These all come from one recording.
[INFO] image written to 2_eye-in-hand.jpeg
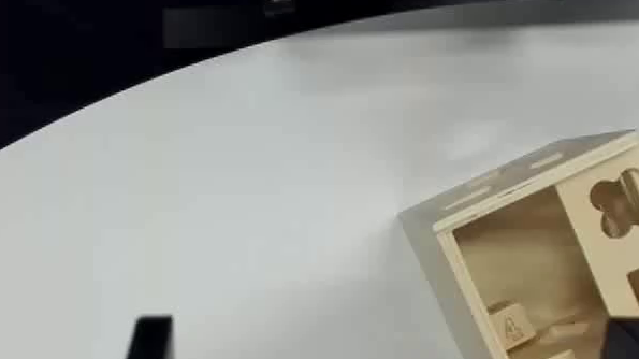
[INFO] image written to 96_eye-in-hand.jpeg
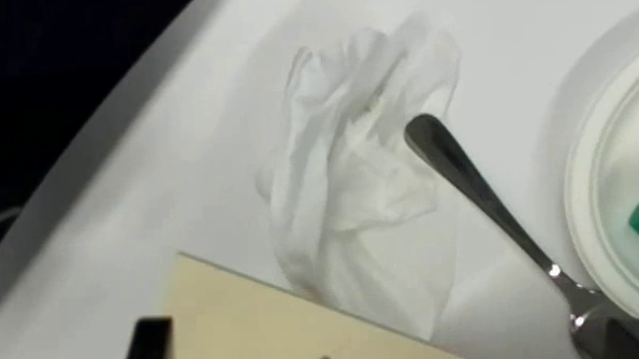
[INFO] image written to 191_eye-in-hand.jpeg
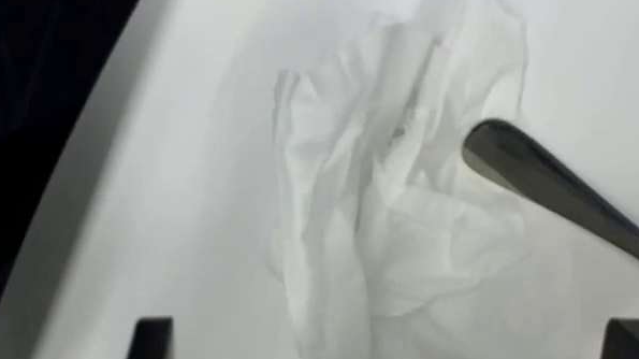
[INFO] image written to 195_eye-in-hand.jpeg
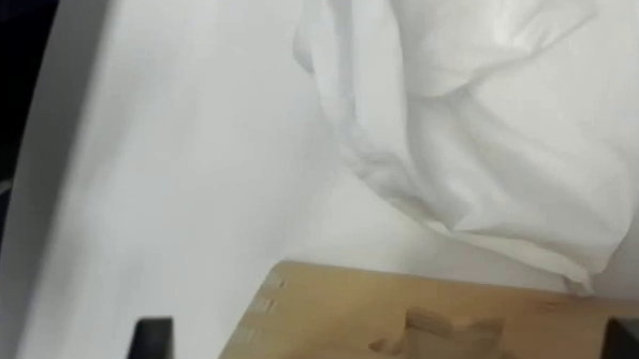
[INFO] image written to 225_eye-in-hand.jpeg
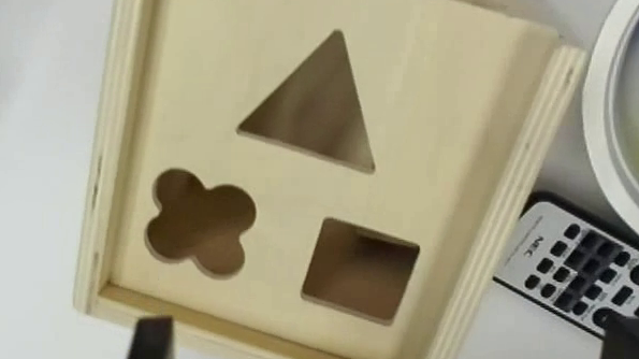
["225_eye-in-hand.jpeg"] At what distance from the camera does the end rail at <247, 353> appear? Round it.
roughly 28 cm

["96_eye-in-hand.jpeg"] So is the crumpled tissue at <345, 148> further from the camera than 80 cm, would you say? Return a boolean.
false

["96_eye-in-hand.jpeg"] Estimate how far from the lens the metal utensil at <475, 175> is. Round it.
roughly 39 cm

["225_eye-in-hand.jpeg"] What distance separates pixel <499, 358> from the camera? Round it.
roughly 43 cm

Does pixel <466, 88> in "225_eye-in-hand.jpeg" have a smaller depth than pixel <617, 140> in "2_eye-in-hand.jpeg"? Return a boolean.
true

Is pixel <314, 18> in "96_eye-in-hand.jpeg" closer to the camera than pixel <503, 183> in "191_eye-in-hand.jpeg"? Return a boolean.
false

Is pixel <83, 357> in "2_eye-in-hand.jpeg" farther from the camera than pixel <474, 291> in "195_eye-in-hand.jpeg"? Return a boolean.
true

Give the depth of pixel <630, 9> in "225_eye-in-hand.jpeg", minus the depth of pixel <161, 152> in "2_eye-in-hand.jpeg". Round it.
-34 cm

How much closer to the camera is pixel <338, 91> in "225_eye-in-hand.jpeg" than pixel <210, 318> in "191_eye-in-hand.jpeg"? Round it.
4 cm

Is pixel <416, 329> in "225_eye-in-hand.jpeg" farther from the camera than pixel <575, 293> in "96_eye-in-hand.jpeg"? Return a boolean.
false

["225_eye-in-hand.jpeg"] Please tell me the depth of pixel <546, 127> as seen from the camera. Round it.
roughly 24 cm

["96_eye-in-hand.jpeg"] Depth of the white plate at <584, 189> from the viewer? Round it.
roughly 37 cm

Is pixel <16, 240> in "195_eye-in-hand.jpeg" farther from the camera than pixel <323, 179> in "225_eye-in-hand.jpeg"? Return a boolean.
true

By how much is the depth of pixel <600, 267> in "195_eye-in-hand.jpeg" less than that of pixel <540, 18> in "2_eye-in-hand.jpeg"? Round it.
40 cm

